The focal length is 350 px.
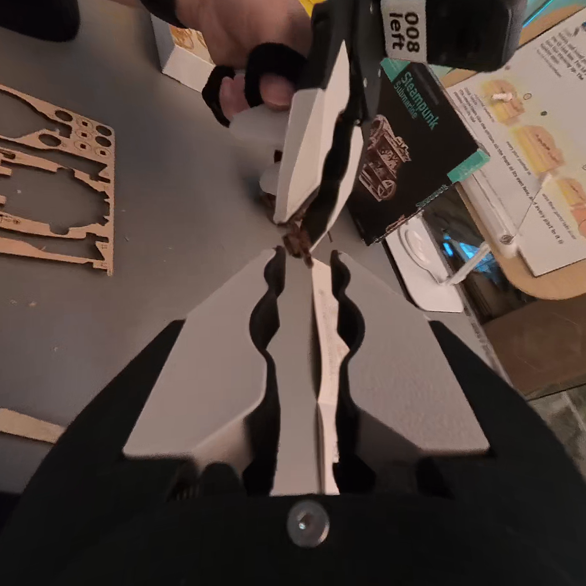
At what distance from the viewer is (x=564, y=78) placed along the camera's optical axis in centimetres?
38.9

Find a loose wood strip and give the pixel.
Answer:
[22, 424]

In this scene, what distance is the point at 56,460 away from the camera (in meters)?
0.066

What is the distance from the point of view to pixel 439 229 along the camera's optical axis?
3.263 meters

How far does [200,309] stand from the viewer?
101mm

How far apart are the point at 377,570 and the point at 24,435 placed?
0.173m

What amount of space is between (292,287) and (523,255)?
25.9 centimetres

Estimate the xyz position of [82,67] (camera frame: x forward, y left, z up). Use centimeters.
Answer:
(29.0, 17.1, 18.6)

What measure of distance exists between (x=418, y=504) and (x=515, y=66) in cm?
55.8

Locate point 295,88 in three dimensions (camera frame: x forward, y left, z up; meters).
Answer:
(0.179, -0.002, 0.107)

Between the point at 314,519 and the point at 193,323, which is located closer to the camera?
the point at 314,519

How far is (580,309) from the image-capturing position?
218.3 cm

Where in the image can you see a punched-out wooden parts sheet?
(0,178)

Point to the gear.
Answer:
[298, 243]

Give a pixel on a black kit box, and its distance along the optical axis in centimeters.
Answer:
(406, 155), 40.5 centimeters

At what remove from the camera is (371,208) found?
44.5 cm

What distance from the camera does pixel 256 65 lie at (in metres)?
0.181

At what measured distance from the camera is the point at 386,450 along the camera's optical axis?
6.8 cm

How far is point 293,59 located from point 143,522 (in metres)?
0.199

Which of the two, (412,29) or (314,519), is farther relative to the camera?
(412,29)
